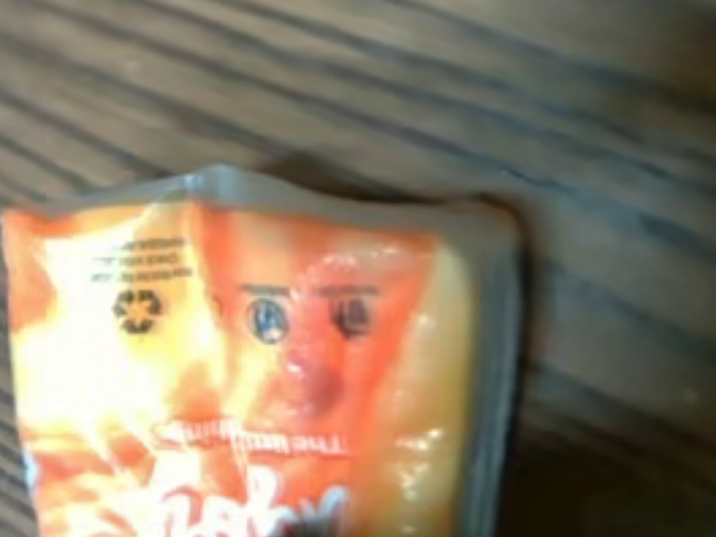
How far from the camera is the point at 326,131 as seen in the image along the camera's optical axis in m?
0.103

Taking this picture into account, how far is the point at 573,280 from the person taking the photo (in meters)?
0.095

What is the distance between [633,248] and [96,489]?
0.065 metres

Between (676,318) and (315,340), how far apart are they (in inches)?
1.49

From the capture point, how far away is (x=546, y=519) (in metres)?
0.100

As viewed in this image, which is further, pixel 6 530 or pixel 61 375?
pixel 6 530

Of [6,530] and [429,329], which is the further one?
[6,530]

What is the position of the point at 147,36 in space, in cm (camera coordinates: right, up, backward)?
(-2.6, 2.9, -11.0)

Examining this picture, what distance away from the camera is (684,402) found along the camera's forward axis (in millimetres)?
92

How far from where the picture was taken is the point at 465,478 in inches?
3.58

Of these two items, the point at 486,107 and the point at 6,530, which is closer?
the point at 486,107

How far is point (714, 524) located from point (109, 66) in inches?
3.55

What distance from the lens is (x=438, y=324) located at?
0.087 m

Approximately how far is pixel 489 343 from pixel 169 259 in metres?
0.035

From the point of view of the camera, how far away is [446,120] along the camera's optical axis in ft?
0.319

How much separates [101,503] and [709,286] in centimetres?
7.0

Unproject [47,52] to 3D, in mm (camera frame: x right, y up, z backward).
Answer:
(-41, 28, -116)

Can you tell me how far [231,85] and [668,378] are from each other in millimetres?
61

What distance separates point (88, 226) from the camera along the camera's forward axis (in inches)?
3.88

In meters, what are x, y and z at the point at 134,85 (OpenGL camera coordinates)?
(-0.028, 0.023, -0.112)

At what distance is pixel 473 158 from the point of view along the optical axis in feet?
0.318
